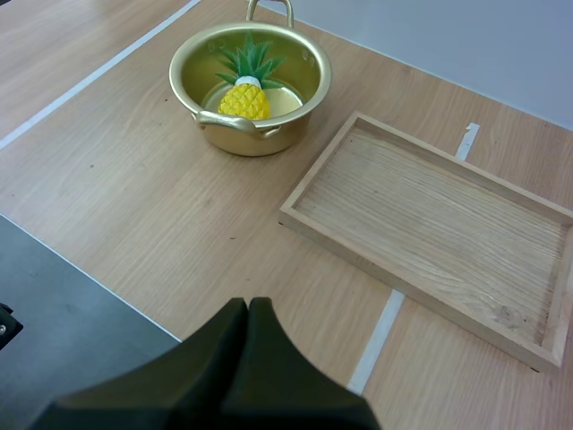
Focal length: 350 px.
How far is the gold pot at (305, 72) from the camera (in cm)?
39.5
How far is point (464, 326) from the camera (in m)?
0.300
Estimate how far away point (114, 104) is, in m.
0.418
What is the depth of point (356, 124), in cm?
40.0
